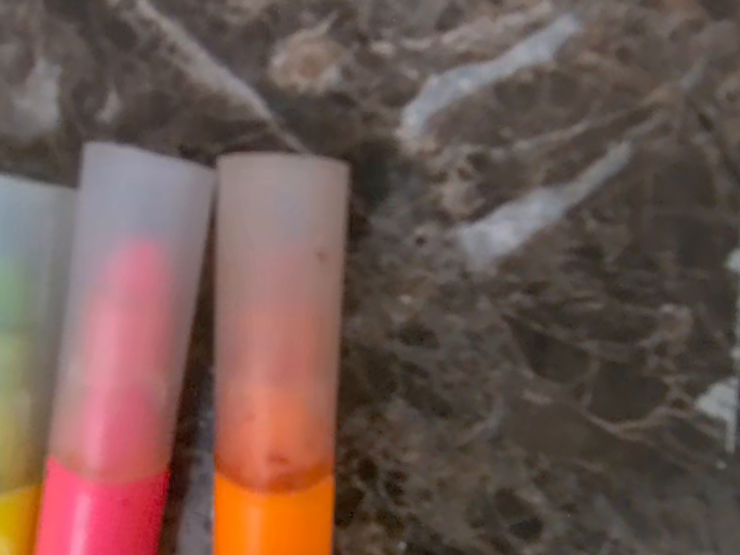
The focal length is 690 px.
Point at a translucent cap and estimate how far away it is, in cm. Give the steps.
Pixel: (281, 290)
Edge pixels: (215, 319), (341, 322)
Size in pixels = √((341 − 215)² + (322 − 319)²) = 126 px
Actual size ≈ 1.5 cm
Depth = focal length × actual size ÷ size in pixels = 690 × 1.5 ÷ 126 = 8.2 cm
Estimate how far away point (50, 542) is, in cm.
8.3
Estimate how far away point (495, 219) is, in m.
0.086
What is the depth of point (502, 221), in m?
0.086
